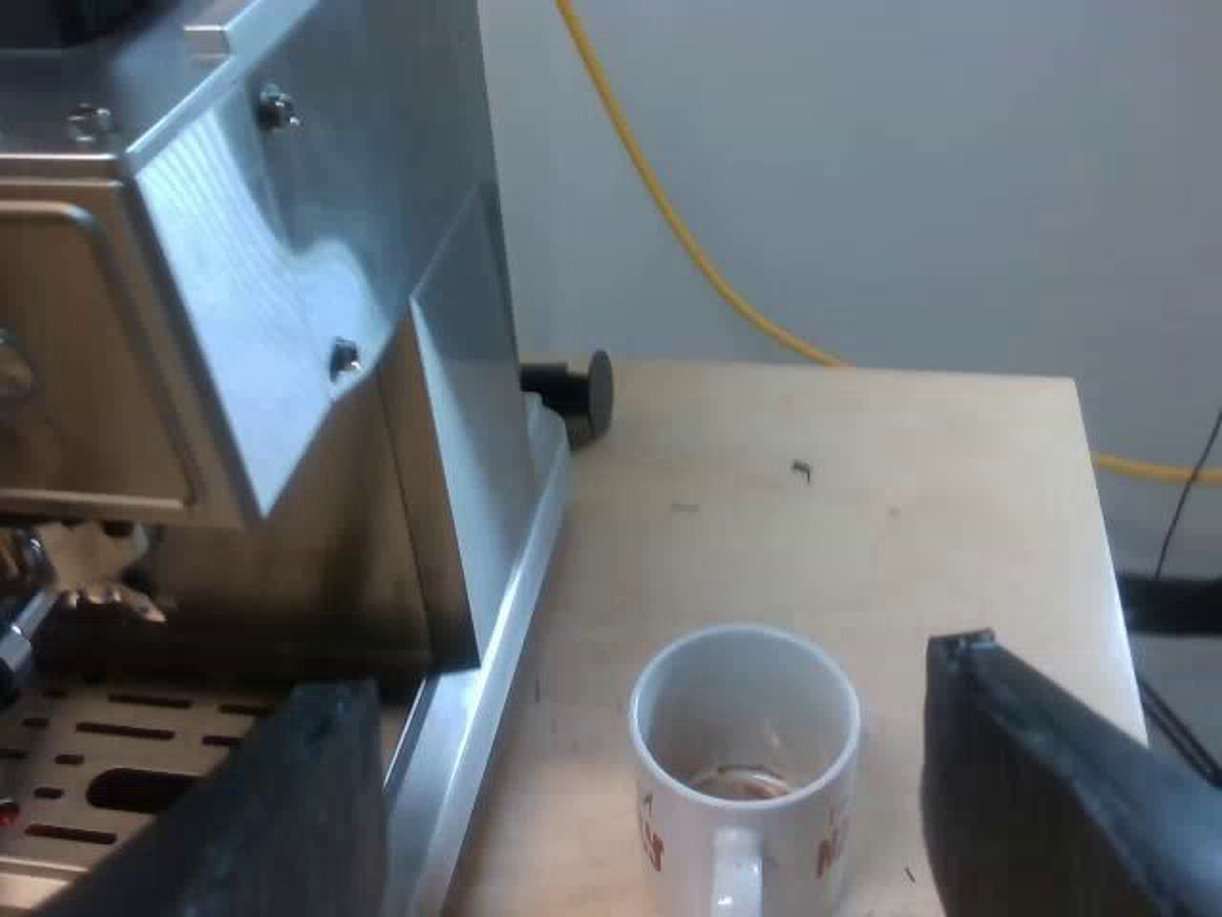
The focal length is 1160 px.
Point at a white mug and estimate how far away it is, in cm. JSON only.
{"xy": [747, 660], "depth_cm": 45.8}
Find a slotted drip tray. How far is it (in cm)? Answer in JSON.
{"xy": [115, 755], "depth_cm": 46.9}
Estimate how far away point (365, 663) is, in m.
0.500
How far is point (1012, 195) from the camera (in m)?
1.175
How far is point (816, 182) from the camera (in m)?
1.181
